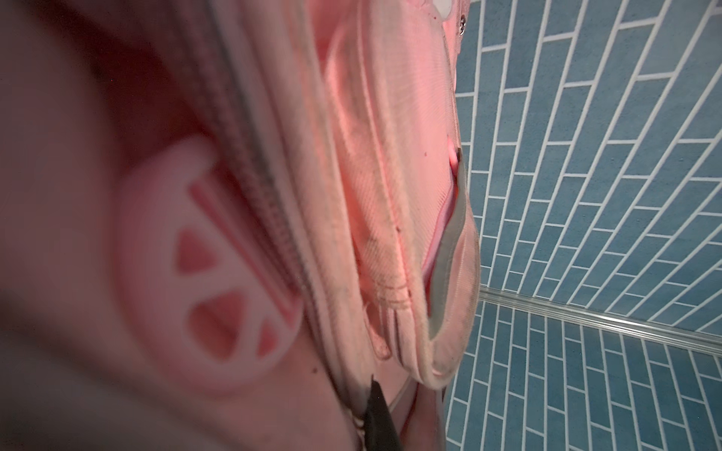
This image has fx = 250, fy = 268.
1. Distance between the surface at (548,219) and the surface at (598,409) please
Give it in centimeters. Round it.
45 centimeters
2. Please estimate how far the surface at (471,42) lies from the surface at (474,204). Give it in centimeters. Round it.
32 centimeters
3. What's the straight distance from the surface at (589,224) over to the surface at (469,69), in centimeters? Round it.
41 centimeters
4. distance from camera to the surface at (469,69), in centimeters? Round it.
44 centimeters
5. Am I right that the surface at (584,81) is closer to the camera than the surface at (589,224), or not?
Yes
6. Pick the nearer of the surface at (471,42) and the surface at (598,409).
The surface at (471,42)
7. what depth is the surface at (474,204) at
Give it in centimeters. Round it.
63 centimeters
